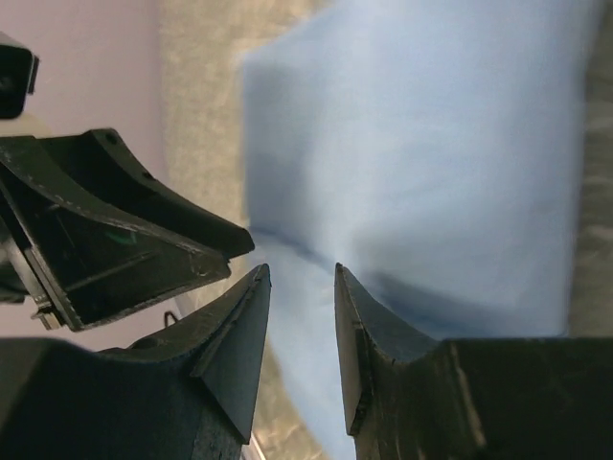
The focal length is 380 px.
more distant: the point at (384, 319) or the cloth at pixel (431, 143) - the cloth at pixel (431, 143)
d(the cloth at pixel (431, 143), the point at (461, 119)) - 0.018 m
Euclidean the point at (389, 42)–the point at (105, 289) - 0.190 m
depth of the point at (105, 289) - 0.195 m
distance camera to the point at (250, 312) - 0.112 m
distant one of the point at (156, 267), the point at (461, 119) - the point at (156, 267)
